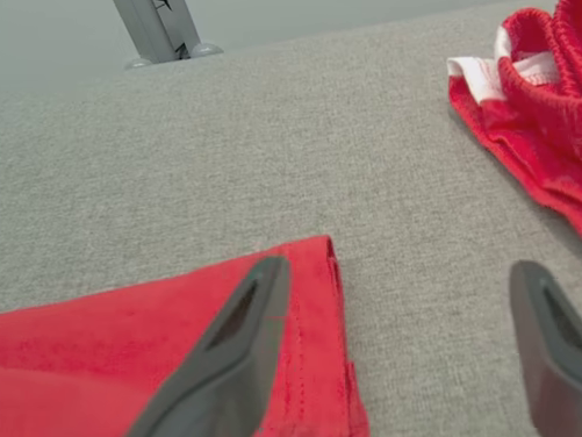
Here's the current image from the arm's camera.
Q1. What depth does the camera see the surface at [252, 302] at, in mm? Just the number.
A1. 96

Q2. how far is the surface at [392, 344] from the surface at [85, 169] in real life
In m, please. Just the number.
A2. 0.185

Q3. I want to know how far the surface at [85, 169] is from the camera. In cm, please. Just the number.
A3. 29.2

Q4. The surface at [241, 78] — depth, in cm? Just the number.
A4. 34.1

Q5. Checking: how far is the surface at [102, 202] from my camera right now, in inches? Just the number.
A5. 10.4

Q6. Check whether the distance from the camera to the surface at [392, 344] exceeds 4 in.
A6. yes

